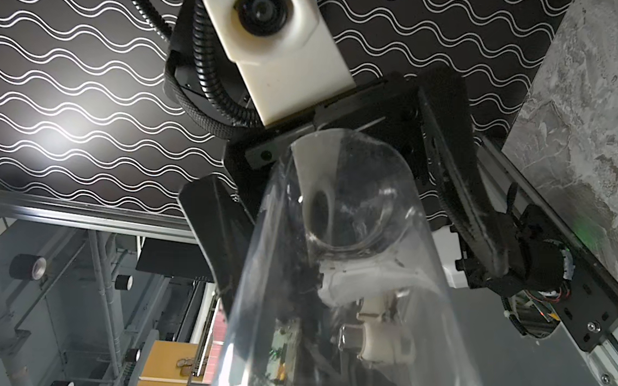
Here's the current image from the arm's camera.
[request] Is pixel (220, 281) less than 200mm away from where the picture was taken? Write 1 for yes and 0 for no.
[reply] 1
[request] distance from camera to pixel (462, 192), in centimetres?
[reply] 14.4cm from the camera.
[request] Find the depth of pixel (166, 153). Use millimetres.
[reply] The camera is 701mm from pixel (166, 153).
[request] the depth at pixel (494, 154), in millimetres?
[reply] Approximately 652mm.
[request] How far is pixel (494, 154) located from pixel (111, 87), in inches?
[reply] Approximately 26.6in.
